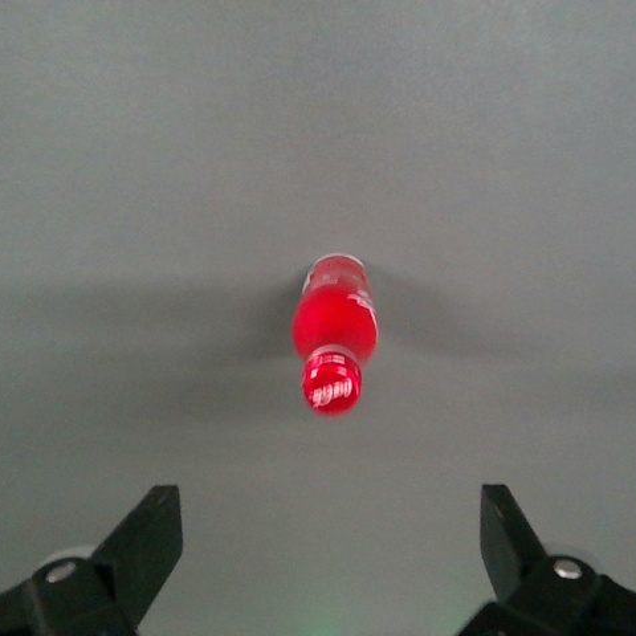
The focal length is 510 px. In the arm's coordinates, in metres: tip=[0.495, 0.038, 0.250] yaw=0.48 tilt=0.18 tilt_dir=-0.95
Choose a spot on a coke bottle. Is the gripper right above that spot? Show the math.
Coke bottle: at (319, 327)
Spot straight below the gripper: (330, 402)
Error right in the picture ≈ -0.006 m
Error up in the picture ≈ 0.018 m
Picture right, in the arm's axes = (cos(yaw), sin(yaw)) = (cos(0.48), sin(0.48)) = (0.887, 0.462)
Picture up, in the arm's axes = (-sin(yaw), cos(yaw)) = (-0.462, 0.887)
Move = error right × picture right + error up × picture up = -0.006 × (0.887, 0.462) + 0.018 × (-0.462, 0.887) = (-0.014, 0.013) m
Target = tip + move = (0.495, 0.038) + (-0.014, 0.013) = (0.481, 0.051) m
Distance to move = √((-0.014)² + 0.013²) = 0.019 m
Lined up (within 0.02 m)? 0.019 < 0.02, so yes
